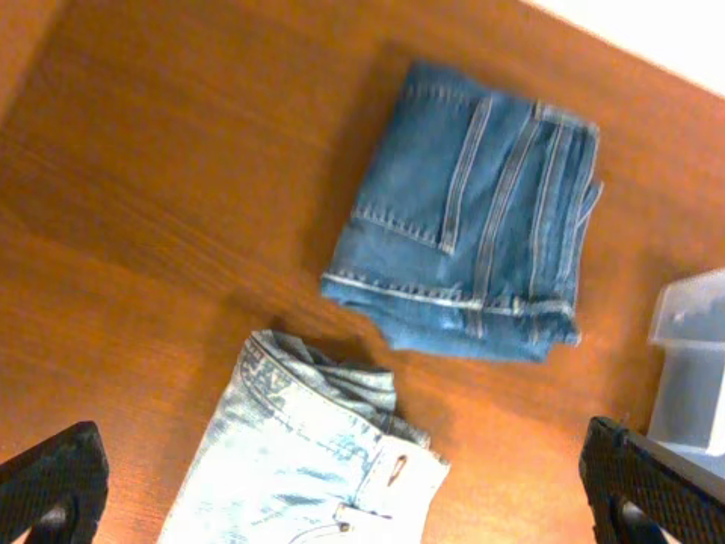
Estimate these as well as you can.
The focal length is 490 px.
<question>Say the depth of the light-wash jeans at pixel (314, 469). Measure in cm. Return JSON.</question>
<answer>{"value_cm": 38.8}</answer>
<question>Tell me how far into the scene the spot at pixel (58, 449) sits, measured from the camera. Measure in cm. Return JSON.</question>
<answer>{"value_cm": 8.0}</answer>
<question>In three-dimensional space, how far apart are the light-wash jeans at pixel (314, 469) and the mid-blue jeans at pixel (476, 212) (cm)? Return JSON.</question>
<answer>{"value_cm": 25.4}</answer>
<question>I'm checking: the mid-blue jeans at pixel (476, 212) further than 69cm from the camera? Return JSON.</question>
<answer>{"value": false}</answer>
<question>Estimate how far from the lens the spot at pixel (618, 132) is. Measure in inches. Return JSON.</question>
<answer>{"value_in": 21.2}</answer>
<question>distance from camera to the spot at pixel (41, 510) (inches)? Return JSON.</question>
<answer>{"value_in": 2.9}</answer>
